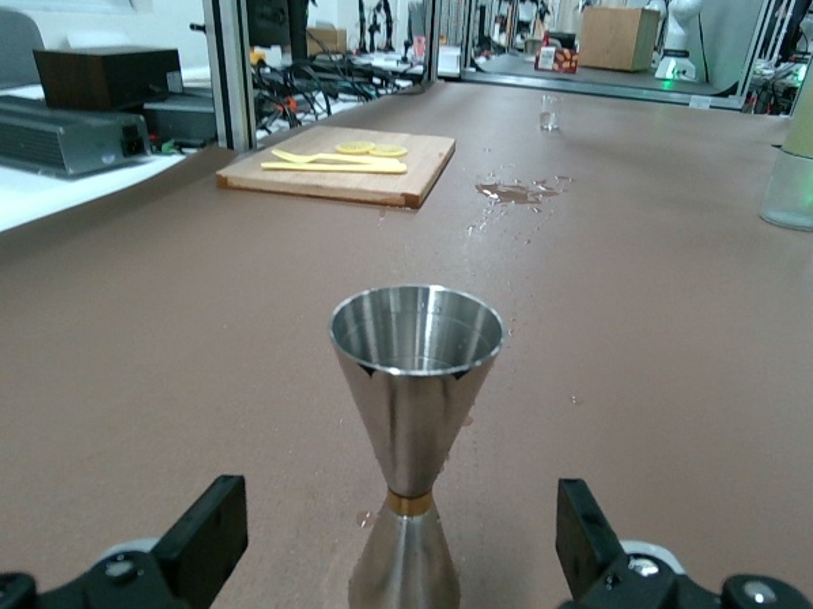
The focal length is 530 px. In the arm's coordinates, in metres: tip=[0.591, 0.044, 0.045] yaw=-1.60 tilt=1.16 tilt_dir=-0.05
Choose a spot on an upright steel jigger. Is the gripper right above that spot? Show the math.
Upright steel jigger: at (413, 432)
Where the gripper would land: (403, 502)
Gap right in the image ≈ 0.002 m
Gap up in the image ≈ -0.013 m (measured in the arm's xy plane; from this camera angle, the point appears above the landing spot)
Image right, in the arm's axes = (cos(yaw), sin(yaw)) = (cos(-1.60), sin(-1.60)) = (-0.029, -1.000)
Image up, in the arm's axes = (-sin(yaw), cos(yaw)) = (1.000, -0.029)
Move = gap right × image right + gap up × image up = 0.002 × (-0.029, -1.000) + (-0.013) × (1.000, -0.029) = (-0.013, -0.002) m
Goal = tip + move = (0.591, 0.044) + (-0.013, -0.002) = (0.578, 0.042) m
Distance to move = √((-0.013)² + (-0.002)²) = 0.013 m
Lined up (within 0.02 m)? 0.013 < 0.02, so yes
